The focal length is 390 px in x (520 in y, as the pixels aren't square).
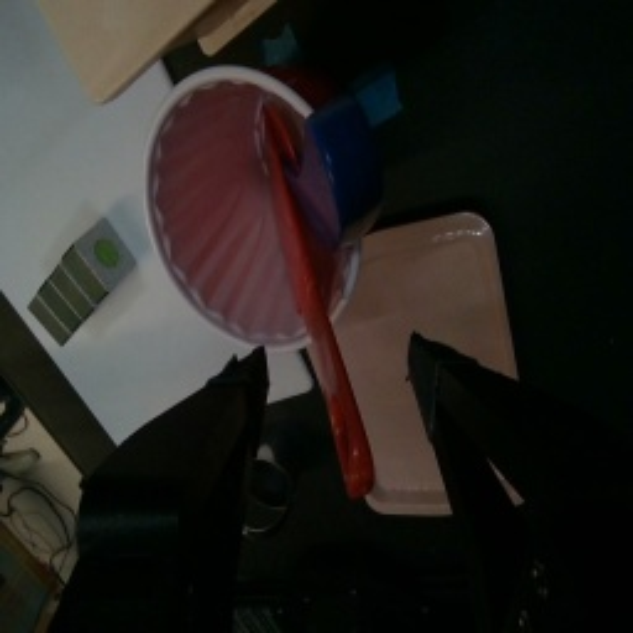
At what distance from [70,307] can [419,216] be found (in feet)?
0.924

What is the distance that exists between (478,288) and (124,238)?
285mm

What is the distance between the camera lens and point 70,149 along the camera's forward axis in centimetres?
30.3

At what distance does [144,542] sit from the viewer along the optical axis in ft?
0.230

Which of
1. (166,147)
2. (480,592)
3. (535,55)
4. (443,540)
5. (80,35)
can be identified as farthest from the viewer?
(443,540)

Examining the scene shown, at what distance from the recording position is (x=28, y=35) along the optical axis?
271mm

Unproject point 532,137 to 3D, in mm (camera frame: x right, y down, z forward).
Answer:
(128, -80, 229)

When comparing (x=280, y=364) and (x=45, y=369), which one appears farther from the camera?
(x=45, y=369)

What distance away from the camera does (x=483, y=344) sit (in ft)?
0.966

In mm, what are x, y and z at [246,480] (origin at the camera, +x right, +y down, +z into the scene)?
(-22, 37, 118)

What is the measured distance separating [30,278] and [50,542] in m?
2.127

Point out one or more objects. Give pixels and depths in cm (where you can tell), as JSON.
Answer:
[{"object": "blue knife", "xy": [344, 161], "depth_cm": 12.5}, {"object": "red knife", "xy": [317, 297]}]

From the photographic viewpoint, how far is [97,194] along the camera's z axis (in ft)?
1.031

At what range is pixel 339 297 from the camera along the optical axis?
0.171 meters

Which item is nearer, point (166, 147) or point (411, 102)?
point (166, 147)

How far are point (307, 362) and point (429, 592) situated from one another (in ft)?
0.853

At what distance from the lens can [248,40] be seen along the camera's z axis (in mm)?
242

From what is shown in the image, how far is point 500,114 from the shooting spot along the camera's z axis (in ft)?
0.746
